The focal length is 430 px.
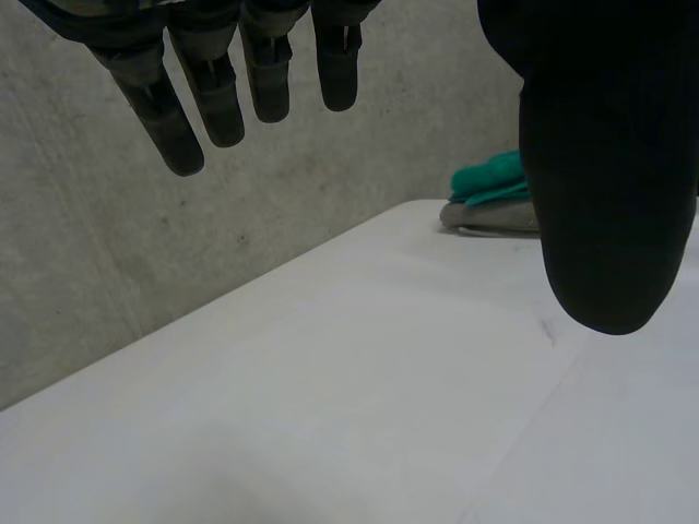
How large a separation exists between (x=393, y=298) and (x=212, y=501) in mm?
314

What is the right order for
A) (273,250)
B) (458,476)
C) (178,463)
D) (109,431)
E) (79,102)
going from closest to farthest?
1. (458,476)
2. (178,463)
3. (109,431)
4. (79,102)
5. (273,250)

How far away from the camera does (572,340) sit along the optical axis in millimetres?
393

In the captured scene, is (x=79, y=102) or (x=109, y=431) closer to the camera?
(x=109, y=431)

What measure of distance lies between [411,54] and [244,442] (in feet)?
3.020

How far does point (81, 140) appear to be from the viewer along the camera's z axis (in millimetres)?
566

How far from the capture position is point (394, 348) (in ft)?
1.465

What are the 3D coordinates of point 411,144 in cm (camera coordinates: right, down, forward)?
(14.4, -28.8, 102.0)

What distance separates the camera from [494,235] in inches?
26.33

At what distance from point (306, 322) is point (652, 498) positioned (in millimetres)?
387

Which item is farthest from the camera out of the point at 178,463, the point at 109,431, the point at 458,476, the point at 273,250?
the point at 273,250

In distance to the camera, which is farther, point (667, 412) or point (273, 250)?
point (273, 250)

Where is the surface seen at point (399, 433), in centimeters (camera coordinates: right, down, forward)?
(3.8, 13.2, 33.5)

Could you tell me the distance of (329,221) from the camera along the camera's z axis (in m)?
0.874

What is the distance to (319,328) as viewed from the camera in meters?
0.528

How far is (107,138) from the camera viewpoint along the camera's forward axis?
586mm

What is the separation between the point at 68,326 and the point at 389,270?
17.93 inches

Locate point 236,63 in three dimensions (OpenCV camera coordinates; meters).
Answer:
(-0.187, -0.330, 0.697)

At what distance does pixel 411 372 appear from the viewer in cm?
40.1

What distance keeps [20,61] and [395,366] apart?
57.1 centimetres

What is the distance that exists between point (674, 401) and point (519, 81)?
4.174 feet

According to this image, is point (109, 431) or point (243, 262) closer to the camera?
point (109, 431)

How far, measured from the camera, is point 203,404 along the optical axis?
435 millimetres
